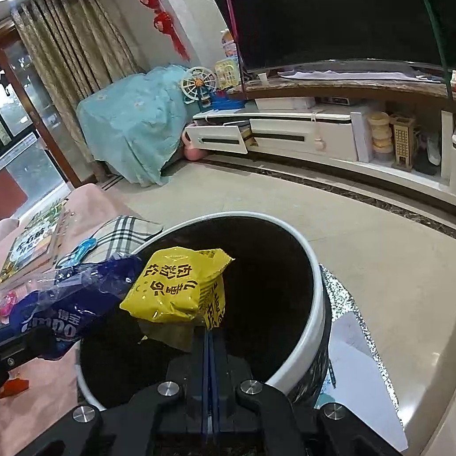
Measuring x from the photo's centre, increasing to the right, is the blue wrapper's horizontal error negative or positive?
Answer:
negative
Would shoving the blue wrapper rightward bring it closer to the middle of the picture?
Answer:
yes
